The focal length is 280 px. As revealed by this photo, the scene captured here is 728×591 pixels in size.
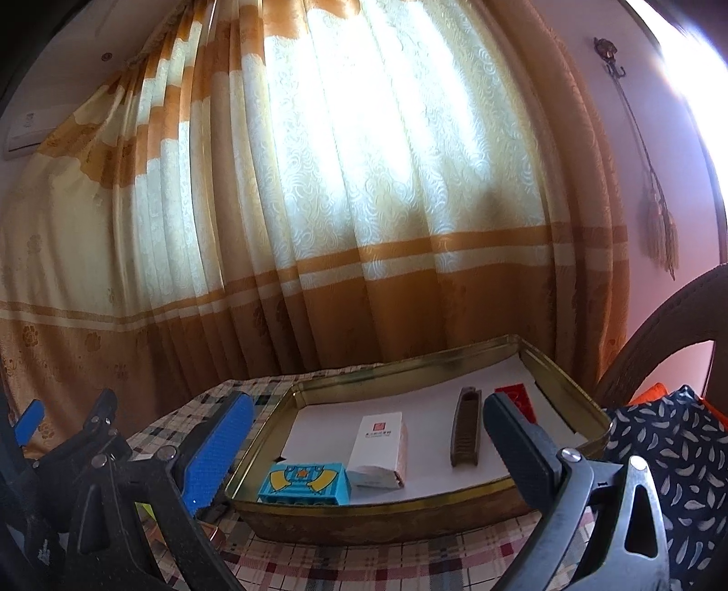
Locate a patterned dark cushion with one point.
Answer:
(673, 455)

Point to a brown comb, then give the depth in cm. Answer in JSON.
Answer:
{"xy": [465, 432], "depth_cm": 22.1}

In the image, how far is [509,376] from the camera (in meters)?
0.285

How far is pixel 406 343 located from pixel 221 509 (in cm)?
44.8

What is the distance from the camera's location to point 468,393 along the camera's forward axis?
0.272 metres

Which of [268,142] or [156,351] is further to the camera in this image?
[156,351]

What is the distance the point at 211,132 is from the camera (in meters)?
0.577

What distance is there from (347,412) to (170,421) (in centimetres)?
31.2

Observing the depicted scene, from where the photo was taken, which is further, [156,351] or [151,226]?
[156,351]

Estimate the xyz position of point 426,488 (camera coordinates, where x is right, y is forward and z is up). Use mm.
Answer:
(47, 189, -139)

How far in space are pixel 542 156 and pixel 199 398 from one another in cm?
69.8

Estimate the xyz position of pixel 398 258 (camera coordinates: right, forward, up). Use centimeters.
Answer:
(6.0, 53.0, 10.5)

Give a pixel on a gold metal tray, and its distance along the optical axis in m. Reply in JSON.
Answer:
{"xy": [566, 396], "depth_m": 0.196}

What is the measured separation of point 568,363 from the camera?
38.0cm

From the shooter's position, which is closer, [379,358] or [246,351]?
[379,358]

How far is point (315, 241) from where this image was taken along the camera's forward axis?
0.579m

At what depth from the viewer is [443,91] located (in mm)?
419

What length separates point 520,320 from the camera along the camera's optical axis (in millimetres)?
476

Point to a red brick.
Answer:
(516,397)

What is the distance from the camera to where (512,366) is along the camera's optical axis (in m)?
0.297

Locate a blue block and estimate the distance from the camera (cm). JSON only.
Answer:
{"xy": [303, 483], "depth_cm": 18.0}

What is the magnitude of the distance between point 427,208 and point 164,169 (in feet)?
3.311

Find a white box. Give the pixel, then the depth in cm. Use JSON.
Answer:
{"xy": [379, 439], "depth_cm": 22.8}
